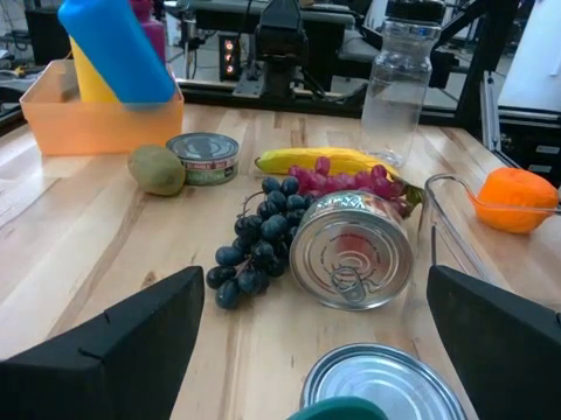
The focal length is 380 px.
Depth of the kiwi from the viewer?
38.2 cm
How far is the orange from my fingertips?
35.8 cm
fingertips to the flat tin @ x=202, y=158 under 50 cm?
yes
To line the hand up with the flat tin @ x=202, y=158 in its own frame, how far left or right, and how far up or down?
10.0 cm left, 2.9 cm down
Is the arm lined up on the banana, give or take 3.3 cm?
no
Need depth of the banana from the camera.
46.0 cm
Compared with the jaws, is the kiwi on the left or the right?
left
